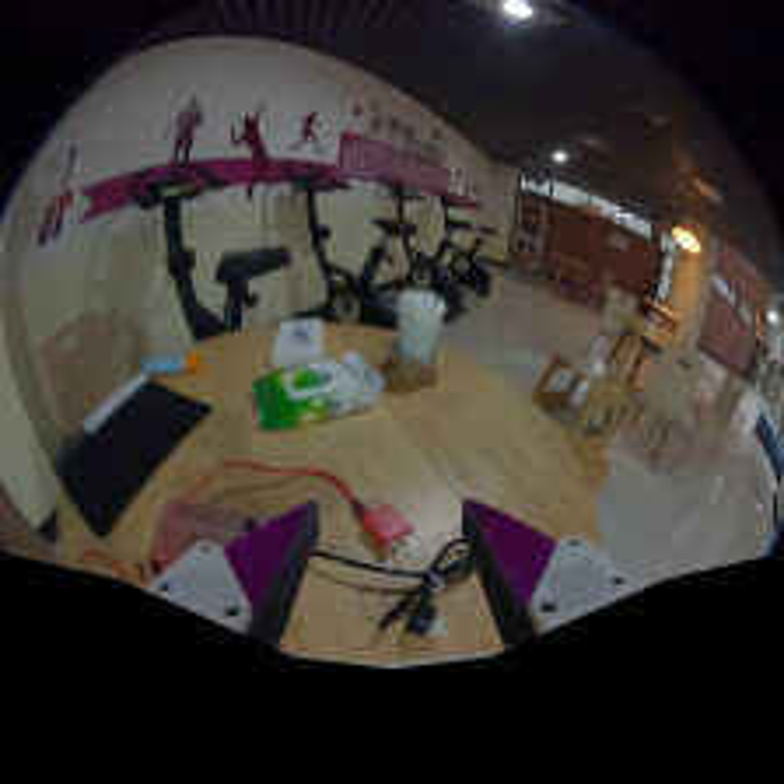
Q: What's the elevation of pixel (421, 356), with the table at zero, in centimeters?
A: 4.8 cm
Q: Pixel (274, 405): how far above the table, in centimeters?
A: 2.6 cm
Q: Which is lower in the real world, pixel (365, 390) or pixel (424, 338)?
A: pixel (365, 390)
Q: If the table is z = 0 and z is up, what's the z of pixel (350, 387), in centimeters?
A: 4.2 cm
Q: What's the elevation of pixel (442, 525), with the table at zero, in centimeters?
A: 0.0 cm
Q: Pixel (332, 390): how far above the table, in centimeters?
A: 4.1 cm
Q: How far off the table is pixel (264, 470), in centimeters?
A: 0.0 cm
